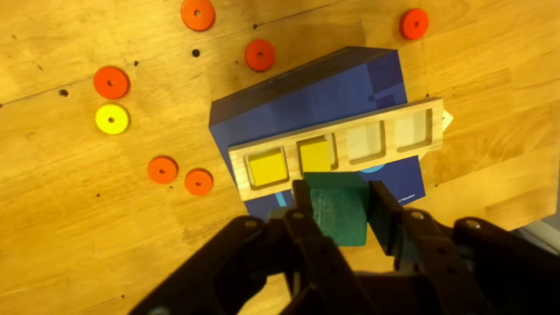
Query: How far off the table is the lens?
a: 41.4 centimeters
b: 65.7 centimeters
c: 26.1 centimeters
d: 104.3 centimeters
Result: a
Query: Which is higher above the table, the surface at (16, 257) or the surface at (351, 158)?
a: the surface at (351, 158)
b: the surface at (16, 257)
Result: a
